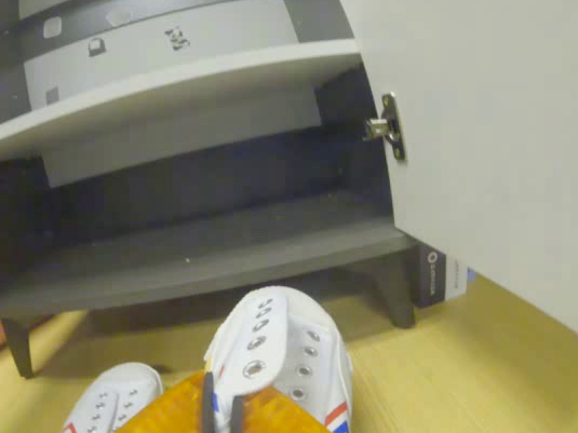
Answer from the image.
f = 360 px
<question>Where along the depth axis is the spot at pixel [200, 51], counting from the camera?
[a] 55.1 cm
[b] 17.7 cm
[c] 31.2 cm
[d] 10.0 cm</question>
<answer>[a]</answer>
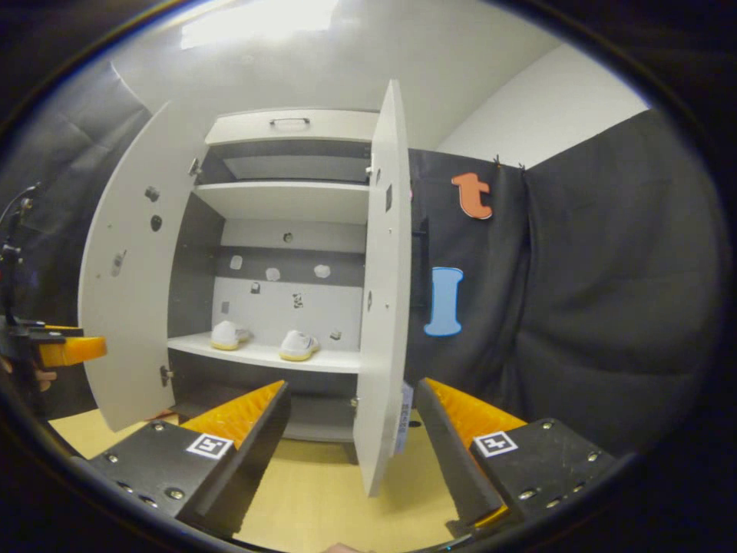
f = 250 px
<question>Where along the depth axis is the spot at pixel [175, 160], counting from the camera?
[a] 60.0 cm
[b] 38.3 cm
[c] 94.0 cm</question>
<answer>[b]</answer>
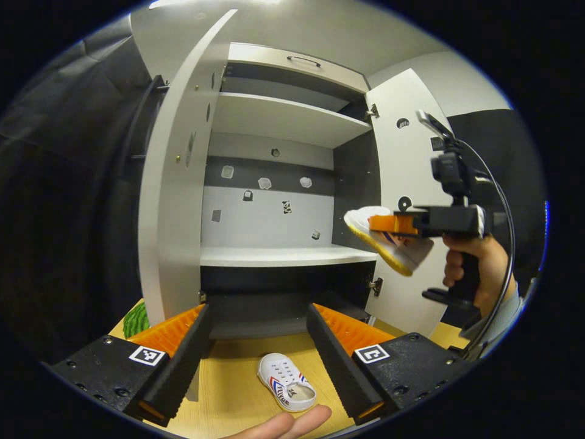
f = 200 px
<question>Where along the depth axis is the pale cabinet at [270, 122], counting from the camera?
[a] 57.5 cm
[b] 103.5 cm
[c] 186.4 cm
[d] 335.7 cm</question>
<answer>[a]</answer>
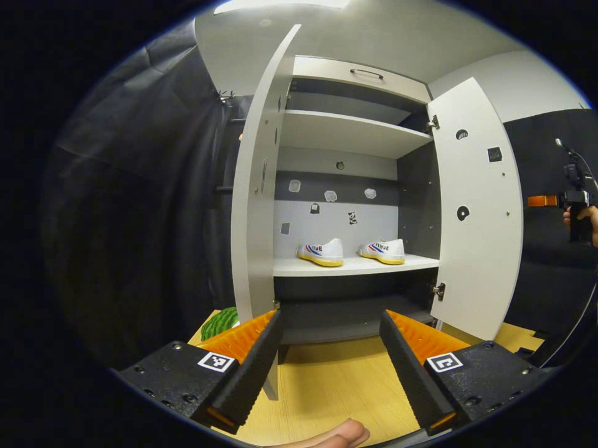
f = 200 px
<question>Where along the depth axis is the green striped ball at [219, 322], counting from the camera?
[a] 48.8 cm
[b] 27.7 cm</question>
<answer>[a]</answer>
